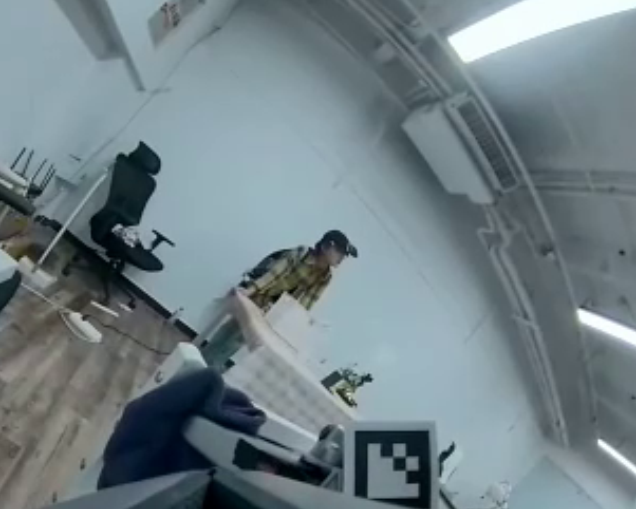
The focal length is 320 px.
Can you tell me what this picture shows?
It shows a tilted view of a room where a person in a plaid shirt and dark cap leans over something pale, with a dark blue cloth and a black-and-white square marker in the foreground.
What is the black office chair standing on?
The wood-look floor
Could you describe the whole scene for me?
The view is tilted, showing a room with pale walls, a wood-look floor, and bright strip lights and pipes overhead. A person in a yellowish plaid shirt and a dark cap is bending forward near the middle, with a black office chair off to the left. A dark blue cloth and a black-and-white square marker are close to the camera.
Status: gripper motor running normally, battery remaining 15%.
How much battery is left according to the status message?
15%
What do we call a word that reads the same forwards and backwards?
A word that reads the same in both directions is called a palindrome.
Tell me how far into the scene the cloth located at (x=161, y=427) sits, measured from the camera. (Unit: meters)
about 0.20m
